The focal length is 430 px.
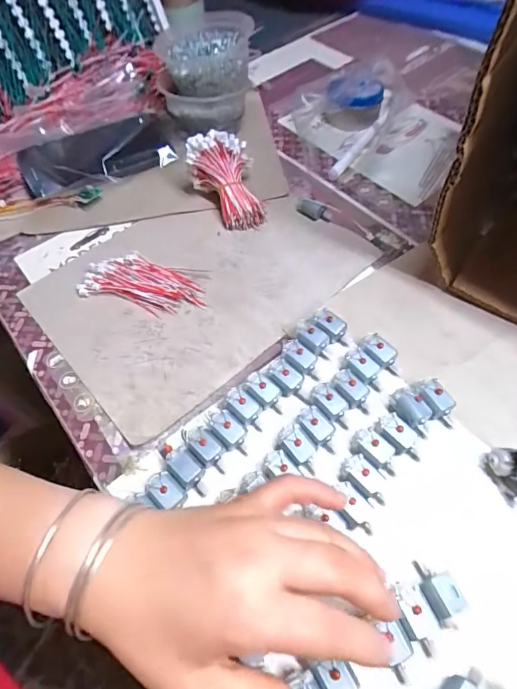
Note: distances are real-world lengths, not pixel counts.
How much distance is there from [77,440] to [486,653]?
29.8 cm

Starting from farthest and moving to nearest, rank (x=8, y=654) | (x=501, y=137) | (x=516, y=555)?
1. (x=501, y=137)
2. (x=8, y=654)
3. (x=516, y=555)

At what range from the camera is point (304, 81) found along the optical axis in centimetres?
54.2

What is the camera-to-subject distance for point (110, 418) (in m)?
0.333

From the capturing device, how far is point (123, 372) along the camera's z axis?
0.353 metres

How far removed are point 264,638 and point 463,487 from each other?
0.592 ft

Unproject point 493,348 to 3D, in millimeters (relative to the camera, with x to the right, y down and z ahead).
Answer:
(186, 3, 338)

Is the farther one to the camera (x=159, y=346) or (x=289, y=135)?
(x=289, y=135)

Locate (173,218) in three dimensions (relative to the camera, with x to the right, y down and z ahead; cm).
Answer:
(-9.0, -13.3, 44.9)

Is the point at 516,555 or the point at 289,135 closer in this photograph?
the point at 516,555

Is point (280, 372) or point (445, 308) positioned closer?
point (280, 372)

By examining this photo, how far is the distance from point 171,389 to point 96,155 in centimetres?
31.2

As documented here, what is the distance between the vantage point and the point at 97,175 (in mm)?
470

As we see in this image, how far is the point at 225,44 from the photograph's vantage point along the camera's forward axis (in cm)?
48.3

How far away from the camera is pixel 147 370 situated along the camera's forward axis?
35.4cm

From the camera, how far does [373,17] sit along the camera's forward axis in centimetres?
60.8

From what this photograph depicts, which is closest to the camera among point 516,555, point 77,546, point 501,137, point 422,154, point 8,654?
point 77,546

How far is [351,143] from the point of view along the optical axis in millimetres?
479

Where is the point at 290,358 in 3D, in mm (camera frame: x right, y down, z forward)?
(25, 11, 332)

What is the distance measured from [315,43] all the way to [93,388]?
549 millimetres

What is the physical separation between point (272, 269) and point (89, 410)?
203 millimetres

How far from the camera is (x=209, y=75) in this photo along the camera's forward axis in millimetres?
453

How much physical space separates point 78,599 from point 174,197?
1.276 feet
